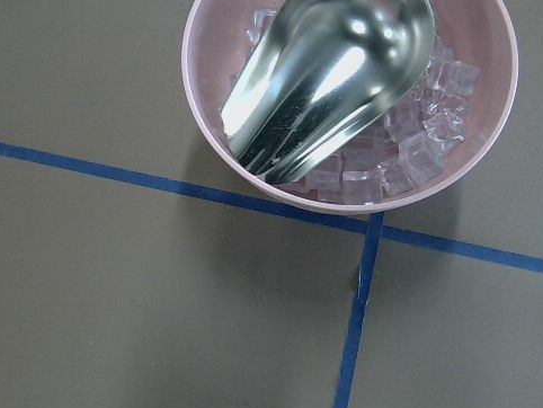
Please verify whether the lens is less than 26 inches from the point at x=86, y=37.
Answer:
Yep
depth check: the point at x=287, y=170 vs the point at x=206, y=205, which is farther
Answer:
The farther one is the point at x=206, y=205.
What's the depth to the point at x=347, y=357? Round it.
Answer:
Estimated at 14 inches.
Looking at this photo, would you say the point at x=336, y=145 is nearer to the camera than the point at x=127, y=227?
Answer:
Yep
